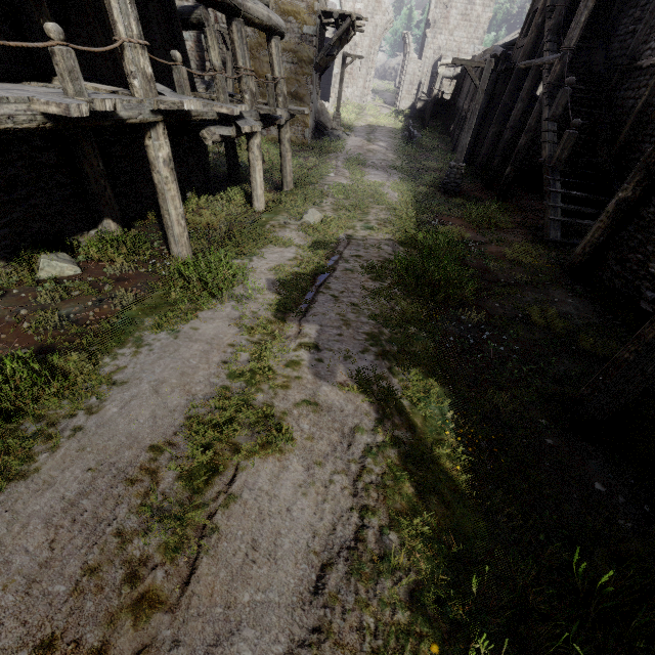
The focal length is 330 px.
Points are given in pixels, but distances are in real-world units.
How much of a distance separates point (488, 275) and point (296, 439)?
6.94 meters

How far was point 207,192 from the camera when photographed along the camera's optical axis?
1128 centimetres

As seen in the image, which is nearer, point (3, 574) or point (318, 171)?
point (3, 574)

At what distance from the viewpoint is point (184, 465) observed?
312 cm

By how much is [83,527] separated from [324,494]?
1.95 m

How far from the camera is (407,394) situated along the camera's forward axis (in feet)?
13.8

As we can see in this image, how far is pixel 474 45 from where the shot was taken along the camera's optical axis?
3469 cm

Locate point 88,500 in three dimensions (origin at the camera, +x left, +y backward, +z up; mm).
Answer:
(1994, -2732, -1447)

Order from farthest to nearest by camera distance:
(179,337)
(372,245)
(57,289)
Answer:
(372,245)
(57,289)
(179,337)

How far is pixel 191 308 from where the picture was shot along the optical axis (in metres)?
5.22

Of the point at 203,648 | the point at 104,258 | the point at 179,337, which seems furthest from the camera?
the point at 104,258

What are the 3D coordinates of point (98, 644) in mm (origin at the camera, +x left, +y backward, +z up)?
(1462, -2094, -2025)

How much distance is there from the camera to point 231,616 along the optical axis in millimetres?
2258

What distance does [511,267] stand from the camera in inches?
337

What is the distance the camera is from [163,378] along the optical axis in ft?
13.0

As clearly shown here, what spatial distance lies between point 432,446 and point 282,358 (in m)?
2.21

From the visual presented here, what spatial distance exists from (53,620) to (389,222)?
10.4 m

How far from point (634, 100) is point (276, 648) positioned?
16.6 m

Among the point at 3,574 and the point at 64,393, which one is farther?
the point at 64,393

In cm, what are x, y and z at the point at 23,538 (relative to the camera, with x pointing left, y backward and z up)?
(228, -245, -158)

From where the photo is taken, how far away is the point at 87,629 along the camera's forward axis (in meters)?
2.14

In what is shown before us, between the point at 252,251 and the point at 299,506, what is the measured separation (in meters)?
5.53
